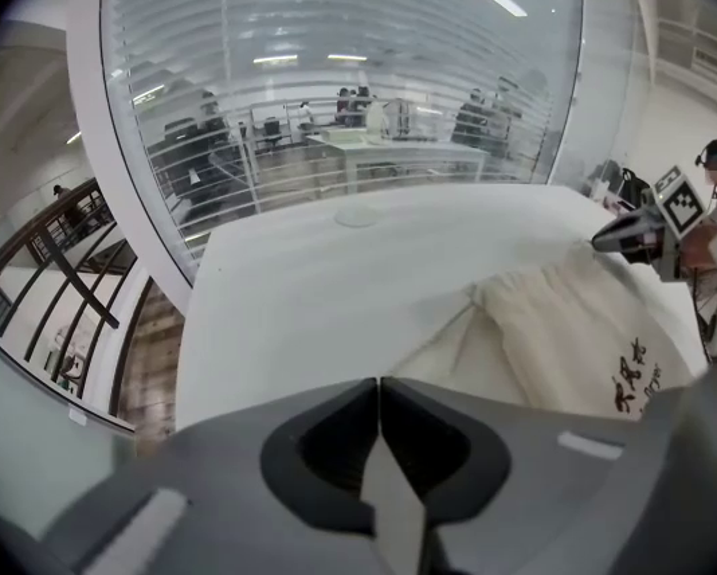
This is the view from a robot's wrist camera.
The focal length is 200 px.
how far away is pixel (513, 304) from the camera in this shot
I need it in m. 0.144 meters
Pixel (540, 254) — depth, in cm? 20.8 centimeters
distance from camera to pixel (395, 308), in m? 0.153 meters
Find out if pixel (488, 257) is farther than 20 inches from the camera nope
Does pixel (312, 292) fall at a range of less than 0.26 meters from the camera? yep
